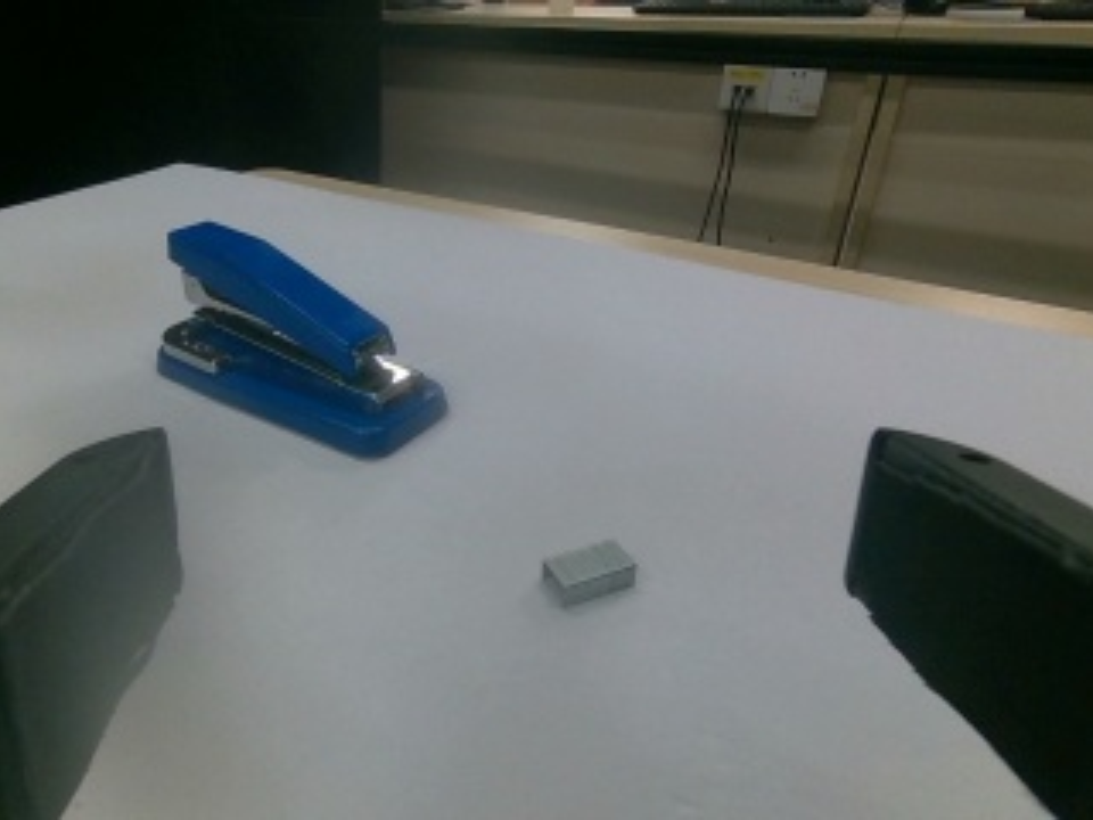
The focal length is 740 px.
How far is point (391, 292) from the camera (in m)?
0.405
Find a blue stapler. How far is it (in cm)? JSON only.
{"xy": [281, 350], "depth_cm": 29.7}
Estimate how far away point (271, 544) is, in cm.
23.0
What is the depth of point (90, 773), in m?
0.165
